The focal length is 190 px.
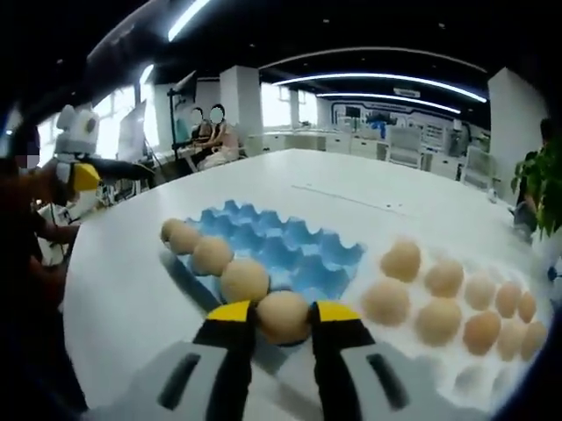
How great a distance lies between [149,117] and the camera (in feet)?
9.69

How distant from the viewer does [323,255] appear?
0.643 ft

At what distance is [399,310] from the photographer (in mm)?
104

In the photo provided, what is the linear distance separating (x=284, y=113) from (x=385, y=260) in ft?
21.00

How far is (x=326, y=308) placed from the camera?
0.10 metres

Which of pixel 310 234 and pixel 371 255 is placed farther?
pixel 310 234

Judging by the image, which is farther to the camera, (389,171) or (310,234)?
(389,171)

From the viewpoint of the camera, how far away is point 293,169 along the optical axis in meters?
0.62

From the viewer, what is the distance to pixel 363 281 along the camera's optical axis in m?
0.14

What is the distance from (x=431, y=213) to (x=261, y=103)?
15.579 ft

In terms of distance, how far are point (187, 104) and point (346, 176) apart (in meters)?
1.66

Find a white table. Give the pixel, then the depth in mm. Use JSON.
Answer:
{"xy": [369, 189], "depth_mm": 444}

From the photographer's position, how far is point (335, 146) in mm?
2456

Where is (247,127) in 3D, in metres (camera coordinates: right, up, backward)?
(-0.847, 2.117, -3.906)

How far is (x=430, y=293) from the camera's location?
0.11 m

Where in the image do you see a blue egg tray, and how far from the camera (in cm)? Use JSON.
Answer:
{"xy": [279, 254], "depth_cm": 19.8}

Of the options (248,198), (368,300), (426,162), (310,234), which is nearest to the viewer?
(368,300)

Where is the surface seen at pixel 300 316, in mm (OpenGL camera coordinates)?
(11, -63, -106)

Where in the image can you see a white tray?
[457,368]

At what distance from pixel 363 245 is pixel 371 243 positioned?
6.2 cm
